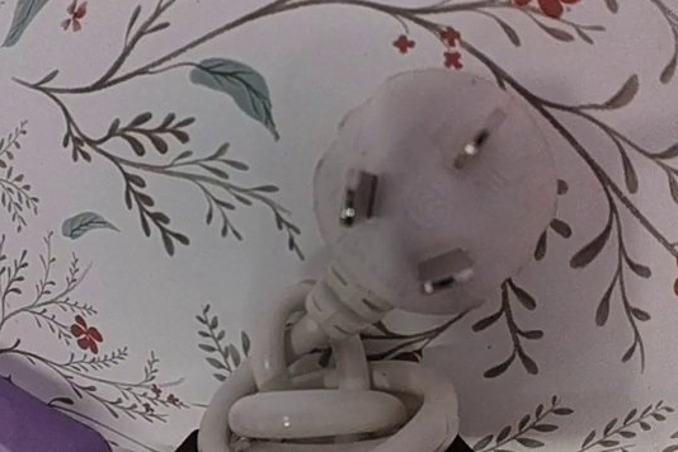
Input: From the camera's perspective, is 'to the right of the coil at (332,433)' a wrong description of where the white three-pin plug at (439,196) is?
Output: no
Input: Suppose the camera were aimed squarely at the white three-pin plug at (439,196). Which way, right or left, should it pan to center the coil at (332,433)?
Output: left
